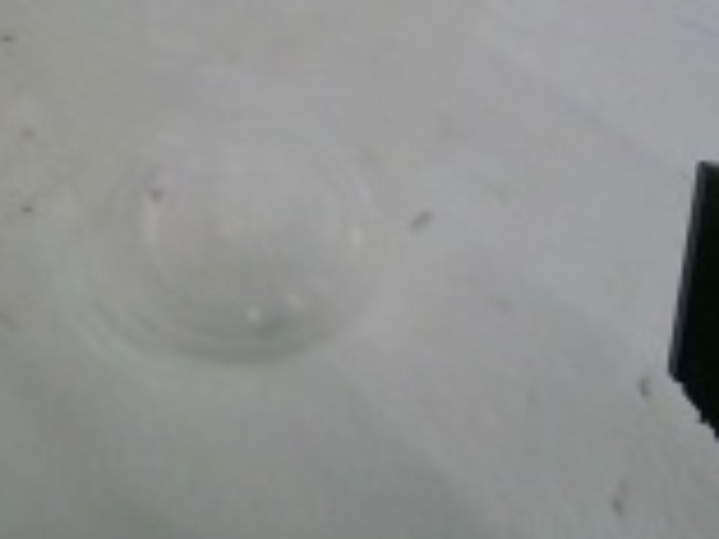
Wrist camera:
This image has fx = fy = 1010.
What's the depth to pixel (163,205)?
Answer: Depth: 0.166 meters.
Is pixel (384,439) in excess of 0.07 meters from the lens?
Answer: Yep.
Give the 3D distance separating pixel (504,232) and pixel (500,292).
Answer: roughly 0.012 meters
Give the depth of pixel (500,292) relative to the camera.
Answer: About 0.164 meters.
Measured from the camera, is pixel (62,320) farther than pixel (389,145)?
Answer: Nope.
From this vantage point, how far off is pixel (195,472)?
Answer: Around 0.142 meters.
